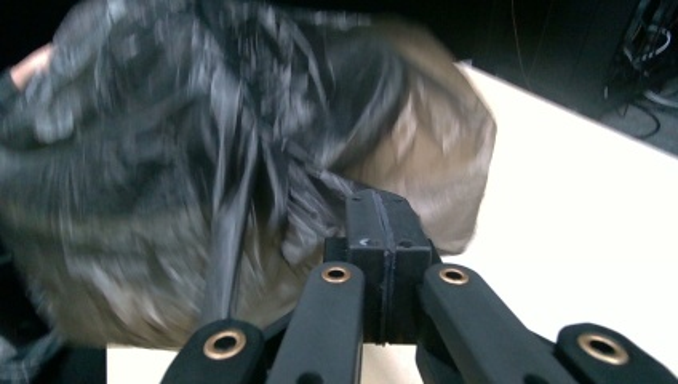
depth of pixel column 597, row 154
0.39 m

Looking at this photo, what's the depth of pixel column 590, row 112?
1.47 m

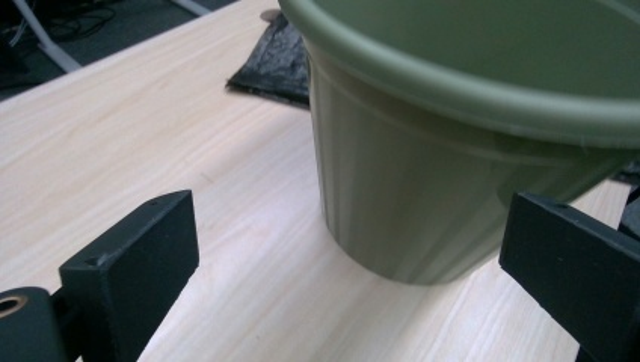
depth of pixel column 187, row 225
0.08 m

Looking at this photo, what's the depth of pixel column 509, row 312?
0.25 m

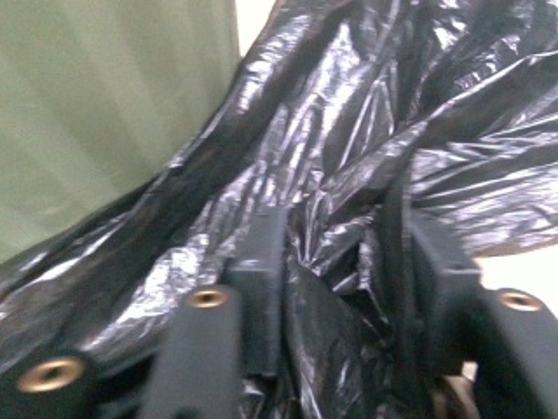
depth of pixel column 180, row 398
0.05 m

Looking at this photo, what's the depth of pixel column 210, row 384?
0.05 m

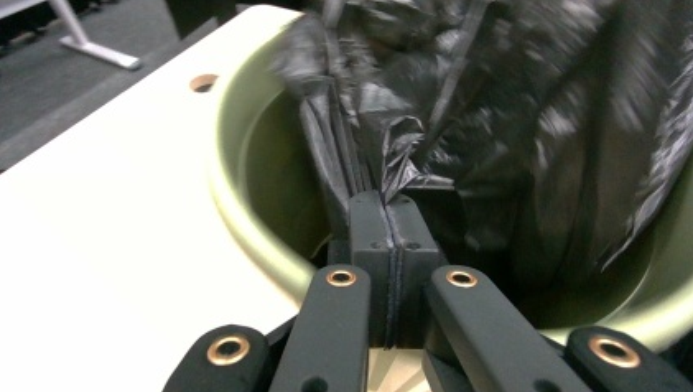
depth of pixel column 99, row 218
0.35 m

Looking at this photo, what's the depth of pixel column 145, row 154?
0.41 m

